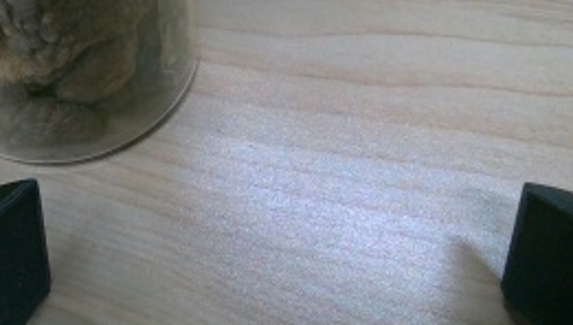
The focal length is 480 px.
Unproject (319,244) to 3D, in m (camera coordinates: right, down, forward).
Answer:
(0.007, 0.017, 0.101)

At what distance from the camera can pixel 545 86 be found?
0.416 feet

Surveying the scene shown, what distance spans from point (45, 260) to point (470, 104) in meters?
0.102

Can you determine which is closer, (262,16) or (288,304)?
(288,304)

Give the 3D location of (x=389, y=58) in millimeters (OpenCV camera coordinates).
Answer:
(26, -27, 127)

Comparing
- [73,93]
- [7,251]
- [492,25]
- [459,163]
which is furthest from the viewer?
[492,25]

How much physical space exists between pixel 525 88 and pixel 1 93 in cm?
12.0

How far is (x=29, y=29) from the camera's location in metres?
0.074

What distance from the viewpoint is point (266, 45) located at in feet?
0.410

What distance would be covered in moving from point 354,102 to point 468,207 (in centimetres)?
3.5

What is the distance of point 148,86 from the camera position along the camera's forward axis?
9.8 cm

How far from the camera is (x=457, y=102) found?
122 millimetres

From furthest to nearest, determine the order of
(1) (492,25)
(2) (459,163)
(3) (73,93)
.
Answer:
(1) (492,25) > (2) (459,163) > (3) (73,93)

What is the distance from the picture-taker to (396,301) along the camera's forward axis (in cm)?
9.7

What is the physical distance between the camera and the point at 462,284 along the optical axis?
0.100 m

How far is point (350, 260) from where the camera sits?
0.100m

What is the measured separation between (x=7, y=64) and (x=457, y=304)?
96 mm

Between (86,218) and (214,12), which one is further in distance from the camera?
(214,12)

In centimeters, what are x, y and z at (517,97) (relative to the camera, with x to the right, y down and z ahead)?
(5.6, -1.6, 12.5)

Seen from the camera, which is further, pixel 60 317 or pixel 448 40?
pixel 448 40

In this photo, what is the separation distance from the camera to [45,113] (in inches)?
3.48
